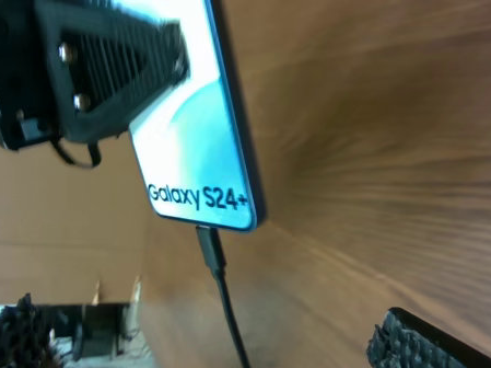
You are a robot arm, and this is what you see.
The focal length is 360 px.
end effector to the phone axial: 0.068 meters
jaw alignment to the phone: left: 0.012 meters, then up: 0.035 meters
